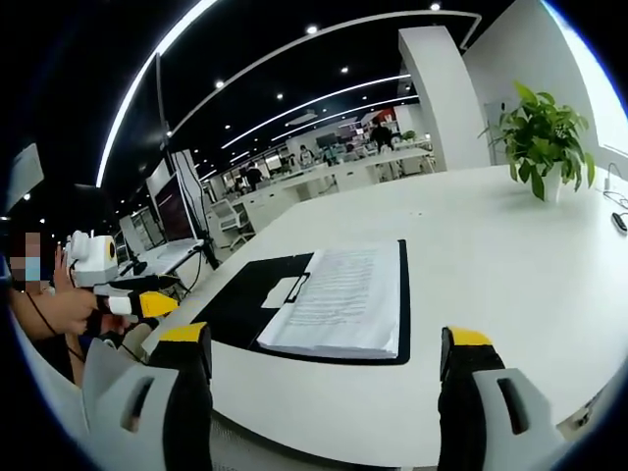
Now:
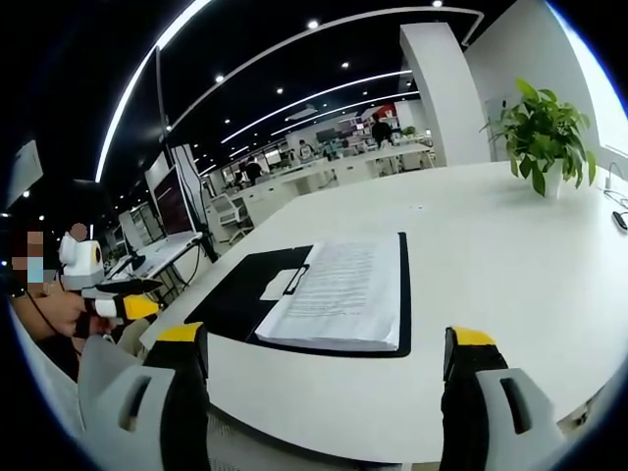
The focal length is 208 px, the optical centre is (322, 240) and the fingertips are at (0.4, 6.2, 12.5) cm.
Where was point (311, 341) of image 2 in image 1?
[312, 349]
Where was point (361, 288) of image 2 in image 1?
[361, 297]
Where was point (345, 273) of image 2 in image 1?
[346, 281]
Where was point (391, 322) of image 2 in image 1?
[390, 330]
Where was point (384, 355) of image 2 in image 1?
[383, 363]
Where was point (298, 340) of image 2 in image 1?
[300, 348]
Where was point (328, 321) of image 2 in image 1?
[329, 329]
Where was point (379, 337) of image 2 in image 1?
[379, 345]
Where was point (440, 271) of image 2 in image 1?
[439, 278]
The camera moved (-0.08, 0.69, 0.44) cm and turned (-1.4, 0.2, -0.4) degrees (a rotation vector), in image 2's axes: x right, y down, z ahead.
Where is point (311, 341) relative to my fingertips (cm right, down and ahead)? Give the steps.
In image 1: (312, 349)
Lens distortion: small
Without the rotation = (312, 349) rotated by (1.4, -0.2, 0.4) degrees = (311, 343)
Disparity in y = 343 - 341 = 2 px, too small to triangulate
Estimated depth ≈ 25.7 cm
Right of the camera ≈ -1.5 cm
Down from the camera ≈ 13.8 cm
From the fingertips = (right, down, depth) - fingertips = (-1.5, 13.8, 25.7) - (0.4, 6.2, 12.5) = (-1.9, 7.6, 13.2) cm
Between the fingers? no
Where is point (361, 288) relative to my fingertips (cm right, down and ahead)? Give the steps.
In image 1: (361, 297)
Lens distortion: small
Without the rotation = (361, 297) rotated by (1.4, -0.2, 0.4) degrees = (360, 292)
Disparity in y = 292 - 288 = 4 px, too small to triangulate
Estimated depth ≈ 32.3 cm
Right of the camera ≈ 6.3 cm
Down from the camera ≈ 7.8 cm
From the fingertips = (right, down, depth) - fingertips = (6.3, 7.8, 32.3) - (0.4, 6.2, 12.5) = (5.9, 1.6, 19.8) cm
Between the fingers? no
